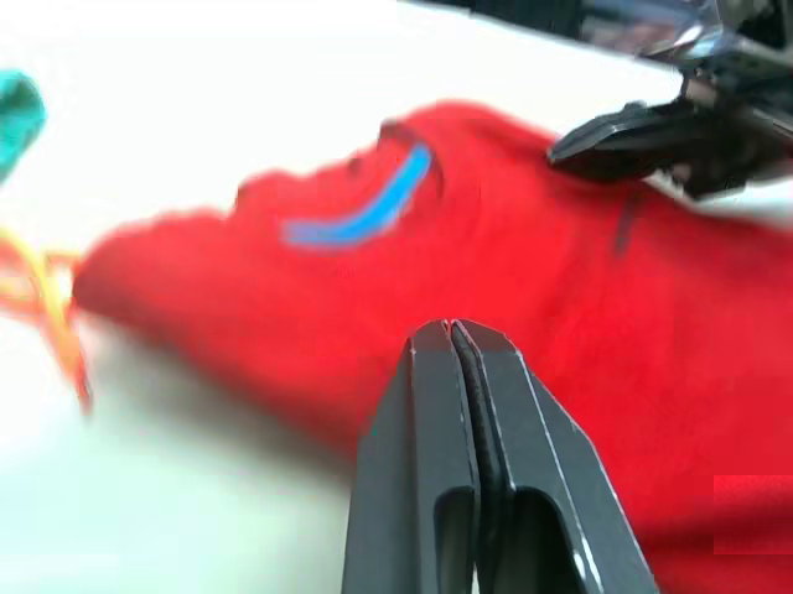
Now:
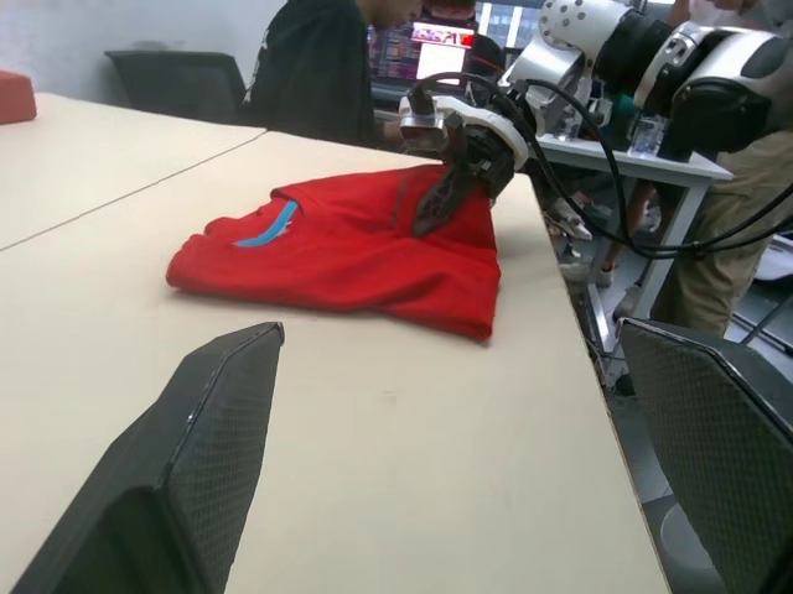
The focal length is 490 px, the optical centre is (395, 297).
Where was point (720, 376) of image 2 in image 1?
on the gripper
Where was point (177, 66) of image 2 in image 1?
out of view
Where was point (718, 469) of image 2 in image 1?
on the gripper
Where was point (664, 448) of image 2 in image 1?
on the gripper
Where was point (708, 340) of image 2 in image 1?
on the gripper
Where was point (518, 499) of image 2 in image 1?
out of view
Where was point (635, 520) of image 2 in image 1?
out of view
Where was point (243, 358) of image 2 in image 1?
on the gripper
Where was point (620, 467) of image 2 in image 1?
out of view
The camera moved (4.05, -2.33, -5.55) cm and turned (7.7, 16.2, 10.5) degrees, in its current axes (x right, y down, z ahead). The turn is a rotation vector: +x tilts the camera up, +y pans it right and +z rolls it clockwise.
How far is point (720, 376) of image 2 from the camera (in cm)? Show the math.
Same point in image 1: it moves with the camera, so can't triangulate
Depth by eye ≈ 7.1 cm
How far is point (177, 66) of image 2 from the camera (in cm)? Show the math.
Same point in image 1: out of view, so can't triangulate
Depth by eye ≈ 93.0 cm
